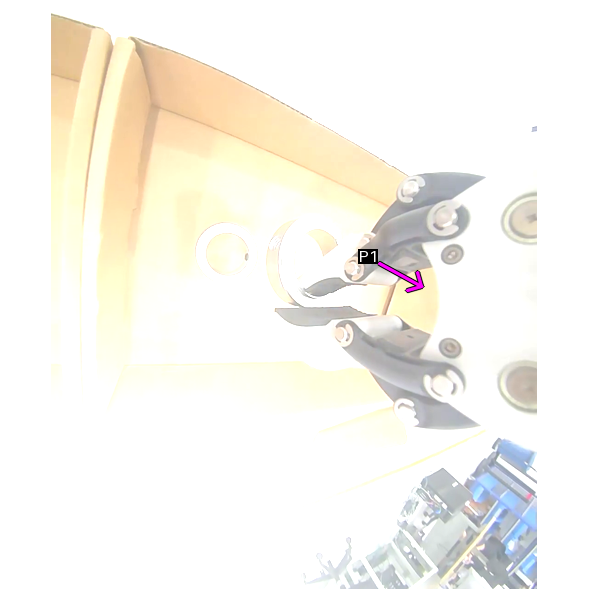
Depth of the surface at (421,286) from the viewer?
Approx. 263 mm
